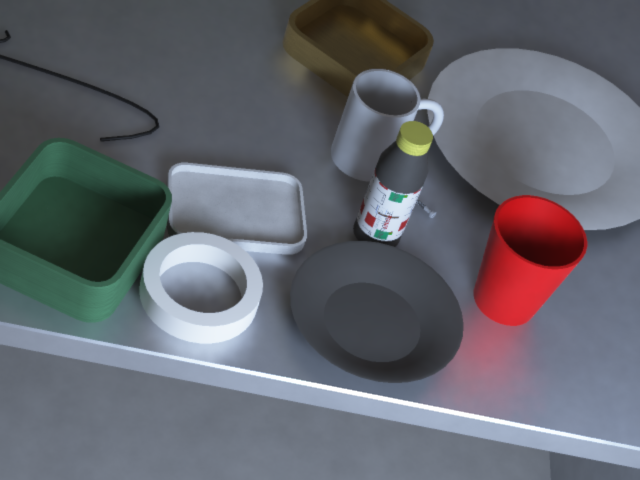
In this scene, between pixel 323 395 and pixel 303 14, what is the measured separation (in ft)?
1.510

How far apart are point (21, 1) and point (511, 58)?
522mm

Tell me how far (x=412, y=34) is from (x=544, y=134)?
178 mm

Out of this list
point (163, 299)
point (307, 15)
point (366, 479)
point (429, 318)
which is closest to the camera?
point (163, 299)

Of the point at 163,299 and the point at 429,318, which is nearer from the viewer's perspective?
the point at 163,299

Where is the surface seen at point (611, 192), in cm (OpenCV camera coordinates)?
(29.6, -4.8, 142.1)

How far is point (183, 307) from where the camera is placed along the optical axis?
3.850ft

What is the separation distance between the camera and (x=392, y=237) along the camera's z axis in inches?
50.84

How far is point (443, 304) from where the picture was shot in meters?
1.255

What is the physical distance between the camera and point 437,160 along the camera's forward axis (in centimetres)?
140.3

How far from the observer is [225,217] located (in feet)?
4.201

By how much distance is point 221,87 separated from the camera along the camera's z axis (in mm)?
1399

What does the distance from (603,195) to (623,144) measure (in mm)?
89

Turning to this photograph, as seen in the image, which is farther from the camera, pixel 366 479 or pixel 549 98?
pixel 366 479

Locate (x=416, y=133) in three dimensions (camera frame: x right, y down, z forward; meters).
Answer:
(0.084, -0.093, 1.221)

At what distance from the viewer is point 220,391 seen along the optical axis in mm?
2306

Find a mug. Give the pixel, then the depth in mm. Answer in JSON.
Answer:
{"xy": [373, 127], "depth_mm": 1308}

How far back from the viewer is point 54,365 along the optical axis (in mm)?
2262
